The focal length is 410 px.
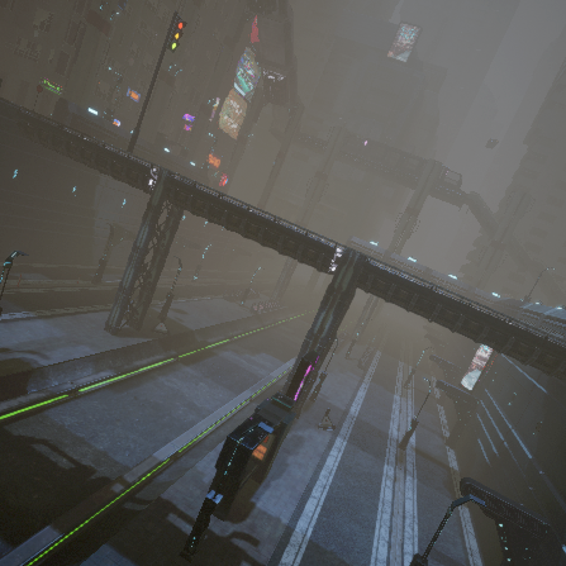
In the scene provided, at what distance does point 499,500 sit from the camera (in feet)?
54.0

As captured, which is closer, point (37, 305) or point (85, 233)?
point (37, 305)

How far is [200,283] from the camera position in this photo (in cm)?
5584

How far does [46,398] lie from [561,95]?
8881 cm

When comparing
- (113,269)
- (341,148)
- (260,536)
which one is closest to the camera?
(260,536)

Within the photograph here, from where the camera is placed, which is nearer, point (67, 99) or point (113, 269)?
point (67, 99)

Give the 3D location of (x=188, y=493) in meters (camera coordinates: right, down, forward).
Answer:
(-4.00, 8.93, 16.84)

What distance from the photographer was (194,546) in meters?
13.6

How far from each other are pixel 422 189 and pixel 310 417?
4905cm

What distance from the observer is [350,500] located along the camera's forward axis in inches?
818

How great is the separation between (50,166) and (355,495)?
1328 inches

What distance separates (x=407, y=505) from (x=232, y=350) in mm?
21256

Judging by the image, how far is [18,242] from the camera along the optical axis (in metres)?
34.7

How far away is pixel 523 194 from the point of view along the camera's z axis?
199ft

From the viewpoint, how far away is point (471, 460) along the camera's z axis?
94.6 feet

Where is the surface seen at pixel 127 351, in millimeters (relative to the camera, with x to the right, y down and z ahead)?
(-10711, 4805, 28105)

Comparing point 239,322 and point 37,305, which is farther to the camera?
point 239,322

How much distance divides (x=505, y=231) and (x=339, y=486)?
176ft

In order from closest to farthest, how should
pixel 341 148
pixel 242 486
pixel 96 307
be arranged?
1. pixel 242 486
2. pixel 96 307
3. pixel 341 148

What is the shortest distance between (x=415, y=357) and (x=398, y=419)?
34164 millimetres

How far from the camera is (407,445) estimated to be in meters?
29.3

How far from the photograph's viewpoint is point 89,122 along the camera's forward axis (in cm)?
3677

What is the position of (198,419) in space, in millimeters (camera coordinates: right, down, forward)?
(-5188, 8479, 24692)
